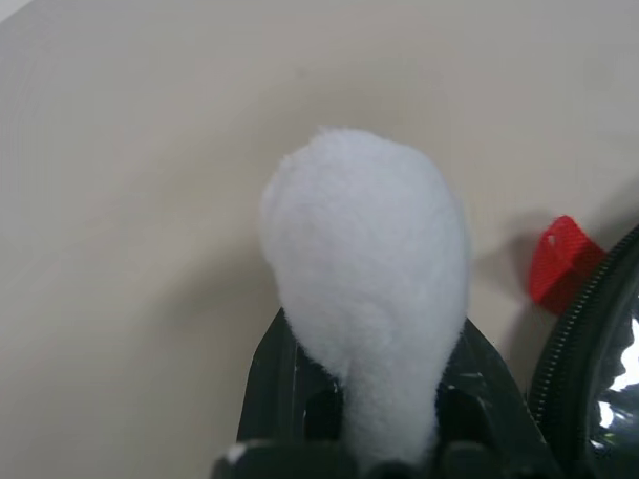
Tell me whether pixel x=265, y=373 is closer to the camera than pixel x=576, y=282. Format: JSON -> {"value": true}
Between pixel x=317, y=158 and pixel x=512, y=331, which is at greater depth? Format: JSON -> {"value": "pixel x=512, y=331"}
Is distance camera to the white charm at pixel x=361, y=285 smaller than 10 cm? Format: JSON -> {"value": true}
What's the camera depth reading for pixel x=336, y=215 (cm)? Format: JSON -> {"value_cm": 6.0}
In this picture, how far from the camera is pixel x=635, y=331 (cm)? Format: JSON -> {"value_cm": 10.2}
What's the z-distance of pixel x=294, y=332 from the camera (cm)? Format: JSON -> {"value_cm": 6.8}
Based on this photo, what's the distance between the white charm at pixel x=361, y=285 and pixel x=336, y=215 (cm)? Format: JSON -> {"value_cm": 1.1}
